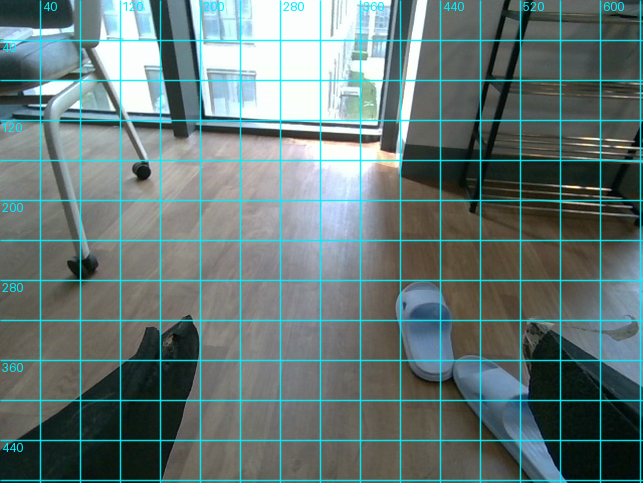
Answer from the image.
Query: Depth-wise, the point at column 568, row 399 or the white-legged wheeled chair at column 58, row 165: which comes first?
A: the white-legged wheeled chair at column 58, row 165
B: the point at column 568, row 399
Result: B: the point at column 568, row 399
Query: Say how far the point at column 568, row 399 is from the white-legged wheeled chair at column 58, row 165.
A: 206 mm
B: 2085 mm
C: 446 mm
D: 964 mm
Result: D: 964 mm
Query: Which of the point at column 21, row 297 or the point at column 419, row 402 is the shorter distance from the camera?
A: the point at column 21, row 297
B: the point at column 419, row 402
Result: B: the point at column 419, row 402
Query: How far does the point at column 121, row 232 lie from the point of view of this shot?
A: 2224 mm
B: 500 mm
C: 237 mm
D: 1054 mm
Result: D: 1054 mm
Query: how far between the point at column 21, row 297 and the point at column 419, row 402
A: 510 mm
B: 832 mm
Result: B: 832 mm
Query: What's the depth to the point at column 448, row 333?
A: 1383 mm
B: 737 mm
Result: B: 737 mm
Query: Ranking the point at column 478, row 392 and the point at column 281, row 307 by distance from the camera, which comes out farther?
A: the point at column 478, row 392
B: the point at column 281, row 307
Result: B: the point at column 281, row 307
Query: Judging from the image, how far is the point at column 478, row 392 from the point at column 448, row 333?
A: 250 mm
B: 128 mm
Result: B: 128 mm
